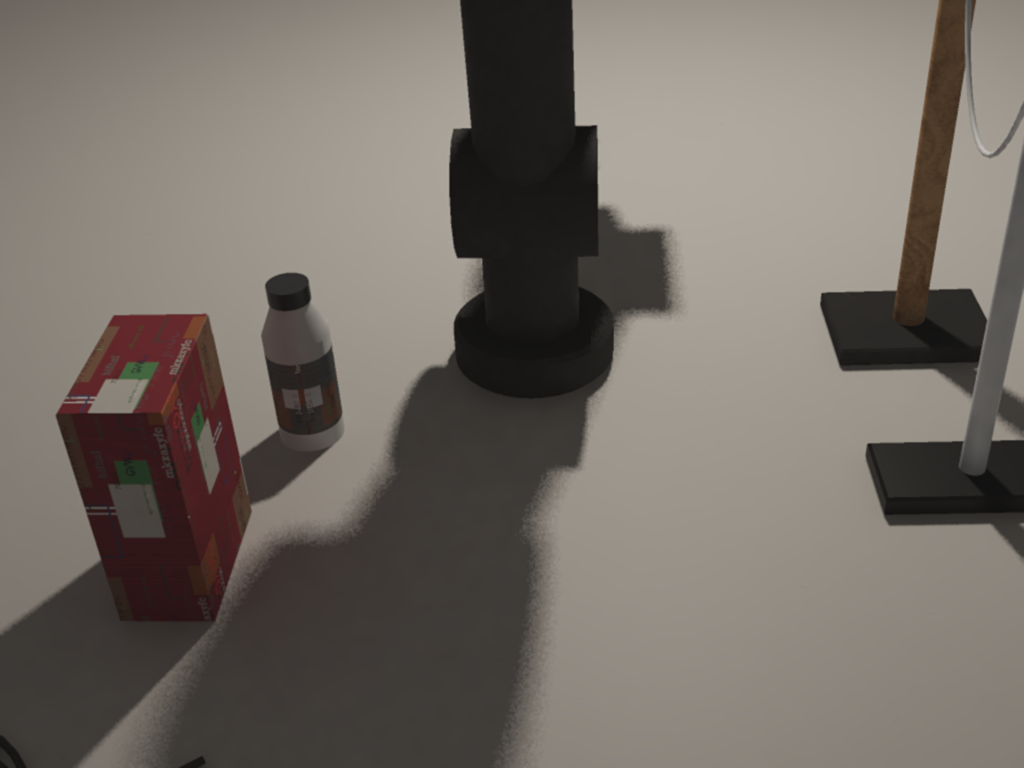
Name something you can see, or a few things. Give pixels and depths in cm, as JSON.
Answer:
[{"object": "box", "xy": [158, 466], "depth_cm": 71.3}]

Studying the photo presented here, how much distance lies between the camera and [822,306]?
1.034 metres

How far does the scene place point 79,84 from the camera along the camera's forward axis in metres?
1.538

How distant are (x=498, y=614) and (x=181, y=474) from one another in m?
0.208

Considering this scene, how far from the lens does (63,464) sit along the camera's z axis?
0.921 metres

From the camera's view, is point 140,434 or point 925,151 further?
point 925,151

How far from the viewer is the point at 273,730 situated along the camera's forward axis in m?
0.712

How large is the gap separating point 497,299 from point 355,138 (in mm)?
491

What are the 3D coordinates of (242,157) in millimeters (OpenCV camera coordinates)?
(-284, -239, 1342)

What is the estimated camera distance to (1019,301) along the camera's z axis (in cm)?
76.4

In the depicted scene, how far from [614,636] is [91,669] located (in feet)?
1.023

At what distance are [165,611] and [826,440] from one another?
0.463 m

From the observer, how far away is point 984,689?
2.333 feet

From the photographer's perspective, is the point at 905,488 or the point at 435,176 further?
the point at 435,176

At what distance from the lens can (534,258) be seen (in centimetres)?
91.7

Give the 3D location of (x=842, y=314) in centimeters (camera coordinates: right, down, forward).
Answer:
(26.2, -5.5, 100.7)

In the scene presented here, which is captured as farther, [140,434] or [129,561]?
[129,561]

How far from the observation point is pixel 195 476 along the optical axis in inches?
29.43
